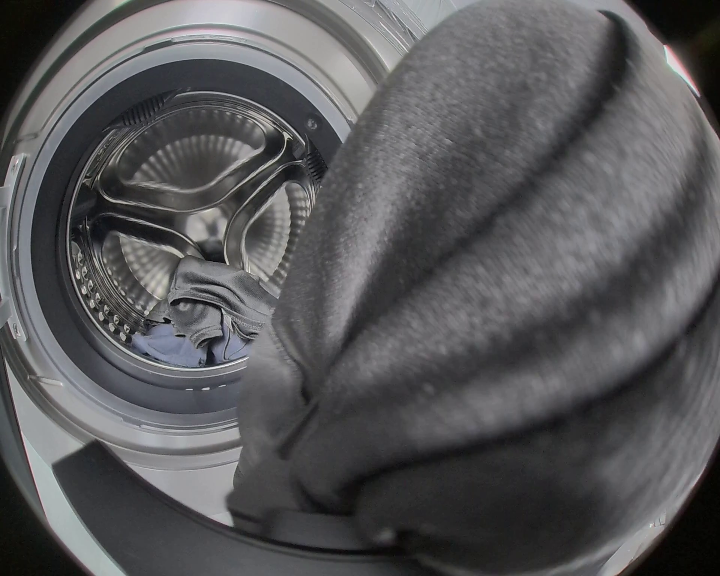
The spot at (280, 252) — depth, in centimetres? 43.5 cm.
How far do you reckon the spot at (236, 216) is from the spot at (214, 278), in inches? 6.7 in.
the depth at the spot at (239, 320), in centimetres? 20.3 cm.
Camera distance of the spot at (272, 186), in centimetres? 36.0 cm.
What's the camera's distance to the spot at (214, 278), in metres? 0.208 m.
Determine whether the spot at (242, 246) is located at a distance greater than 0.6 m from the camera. Nope.
